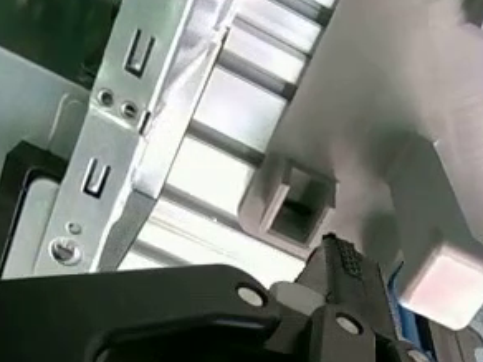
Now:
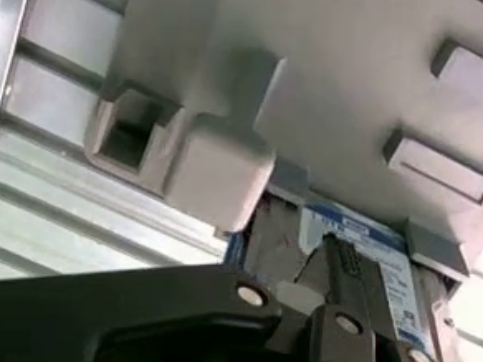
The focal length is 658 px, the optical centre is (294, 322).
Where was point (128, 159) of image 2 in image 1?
[295, 234]
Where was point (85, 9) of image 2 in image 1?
[253, 94]
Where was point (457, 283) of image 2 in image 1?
out of view
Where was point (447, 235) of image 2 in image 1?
out of view
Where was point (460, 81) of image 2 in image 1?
out of view
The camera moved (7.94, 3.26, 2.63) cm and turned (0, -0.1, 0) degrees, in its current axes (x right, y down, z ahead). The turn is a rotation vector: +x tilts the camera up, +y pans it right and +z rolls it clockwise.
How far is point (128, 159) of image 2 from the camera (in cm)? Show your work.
Same point in image 1: (295, 234)
Lens distortion: small
Corrected for the turn = (295, 234) rotated by (0, 0.1, 0) degrees = (296, 234)
Disparity in x = 296 - 128 = 168 px
Pixels from centre = 296 - 294 = 2 px
Depth = (focal length * move right - pixels from centre * move ahead) / disparity = (658 * 7.94 - 2 * 2.63) / 168 = (5224.52 - 5.26) / 168 = 5219.26 / 168 = 31.1 cm
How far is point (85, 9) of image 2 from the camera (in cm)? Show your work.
Same point in image 1: (253, 94)
Lens distortion: small
Corrected for the turn = (253, 94) rotated by (0, 0.1, 0) degrees = (254, 94)
Disparity in x = 254 - 85 = 169 px
Pixels from centre = 254 - 294 = -40 px
Depth = (focal length * move right - pixels from centre * move ahead) / disparity = (658 * 7.94 - (-40) * 2.63) / 169 = (5224.52 - (-105.2)) / 169 = 5329.72 / 169 = 31.5 cm
